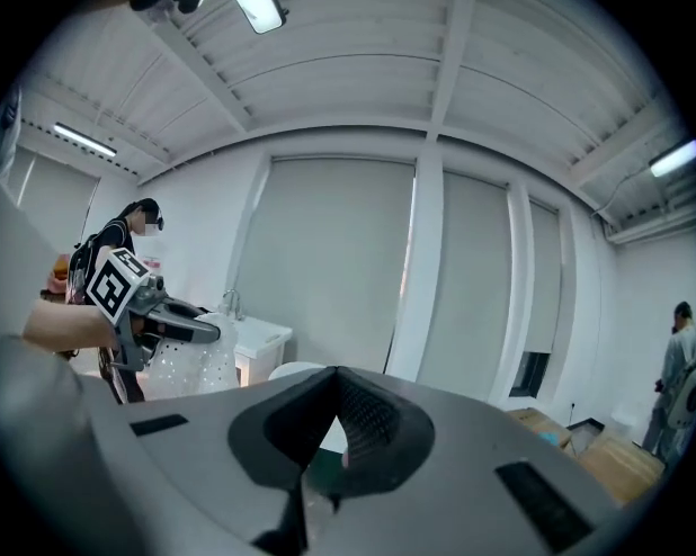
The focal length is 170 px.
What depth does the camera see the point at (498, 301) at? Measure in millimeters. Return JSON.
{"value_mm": 1183}

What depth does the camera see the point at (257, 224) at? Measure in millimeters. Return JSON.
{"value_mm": 1513}

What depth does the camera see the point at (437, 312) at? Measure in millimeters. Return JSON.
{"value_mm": 1247}

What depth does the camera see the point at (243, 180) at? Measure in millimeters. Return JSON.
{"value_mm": 1418}

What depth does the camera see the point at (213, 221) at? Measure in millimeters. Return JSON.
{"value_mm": 1418}

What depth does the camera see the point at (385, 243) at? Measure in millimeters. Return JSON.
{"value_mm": 1357}

